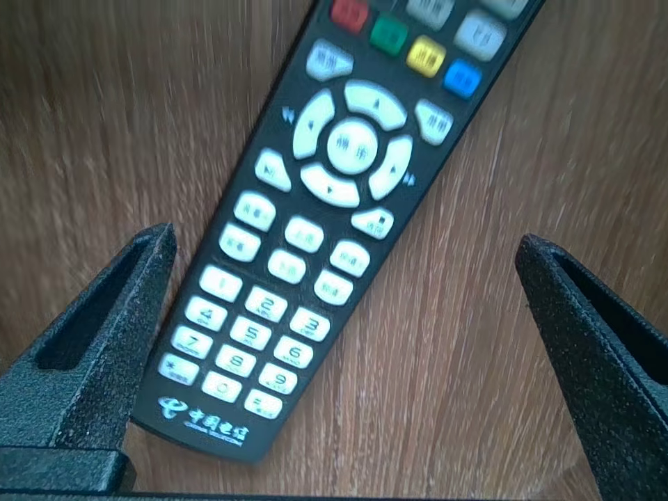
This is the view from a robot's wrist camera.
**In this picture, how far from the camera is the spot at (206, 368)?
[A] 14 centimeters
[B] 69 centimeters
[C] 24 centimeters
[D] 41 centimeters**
A

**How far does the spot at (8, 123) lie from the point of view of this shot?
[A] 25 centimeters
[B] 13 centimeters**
B

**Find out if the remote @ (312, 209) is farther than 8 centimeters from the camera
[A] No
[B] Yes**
B

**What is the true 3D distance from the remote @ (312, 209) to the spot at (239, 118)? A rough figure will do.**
4 centimeters.

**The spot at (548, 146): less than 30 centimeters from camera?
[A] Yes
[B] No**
A

